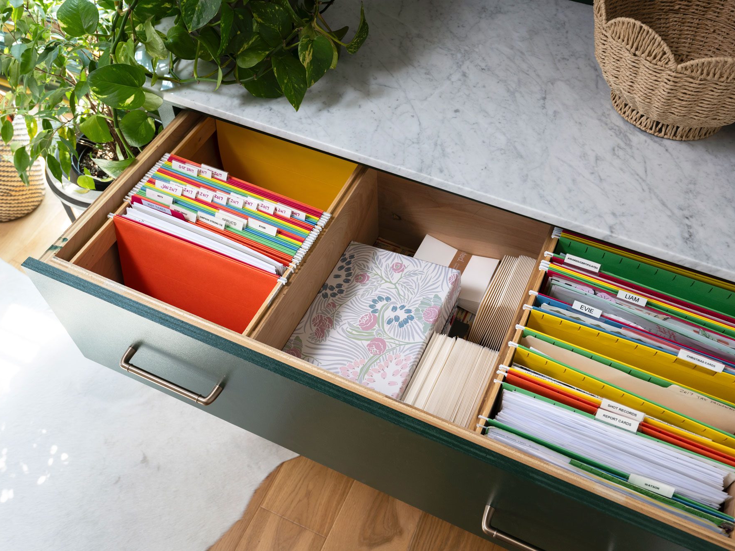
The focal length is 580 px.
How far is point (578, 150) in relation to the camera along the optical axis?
1052 millimetres

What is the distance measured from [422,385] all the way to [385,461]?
6.7 inches

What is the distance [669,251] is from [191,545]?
1.16 meters

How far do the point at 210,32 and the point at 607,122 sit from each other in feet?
2.44

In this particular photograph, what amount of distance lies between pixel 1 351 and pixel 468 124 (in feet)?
4.40

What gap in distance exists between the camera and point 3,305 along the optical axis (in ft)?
5.35

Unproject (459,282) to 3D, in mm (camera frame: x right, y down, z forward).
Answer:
(192, 14, 1219)

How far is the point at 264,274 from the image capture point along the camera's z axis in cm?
101

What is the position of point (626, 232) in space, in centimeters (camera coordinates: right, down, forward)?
(42, -7, 95)

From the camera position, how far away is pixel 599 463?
82cm

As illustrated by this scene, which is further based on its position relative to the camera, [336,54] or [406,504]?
[406,504]

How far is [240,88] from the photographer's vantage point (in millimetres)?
1152

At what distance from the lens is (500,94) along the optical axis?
44.7 inches

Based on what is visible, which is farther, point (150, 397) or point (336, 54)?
point (150, 397)

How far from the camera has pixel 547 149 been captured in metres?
1.06

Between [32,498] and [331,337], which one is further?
[32,498]

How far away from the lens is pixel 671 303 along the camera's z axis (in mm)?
966

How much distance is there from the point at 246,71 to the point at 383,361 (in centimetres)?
61

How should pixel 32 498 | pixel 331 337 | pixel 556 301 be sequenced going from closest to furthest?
pixel 556 301 < pixel 331 337 < pixel 32 498

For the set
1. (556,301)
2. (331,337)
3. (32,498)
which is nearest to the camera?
(556,301)

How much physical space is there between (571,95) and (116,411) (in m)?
1.29

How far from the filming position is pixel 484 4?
1.28 m

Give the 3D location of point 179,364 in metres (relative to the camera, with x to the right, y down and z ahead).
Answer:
(-0.33, 0.15, 1.02)
